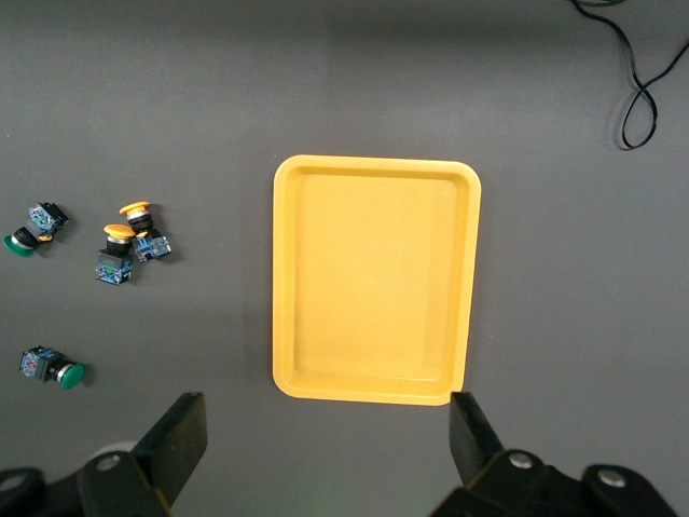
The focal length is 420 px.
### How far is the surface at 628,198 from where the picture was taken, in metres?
Roughly 0.546 metres.

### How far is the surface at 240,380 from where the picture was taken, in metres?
Roughly 0.623 metres.

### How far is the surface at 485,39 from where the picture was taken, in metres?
Roughly 0.524 metres.

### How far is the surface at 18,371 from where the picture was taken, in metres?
Roughly 0.643 metres.

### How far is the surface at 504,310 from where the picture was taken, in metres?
Roughly 0.582 metres.

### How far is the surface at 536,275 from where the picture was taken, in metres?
Roughly 0.571 metres.

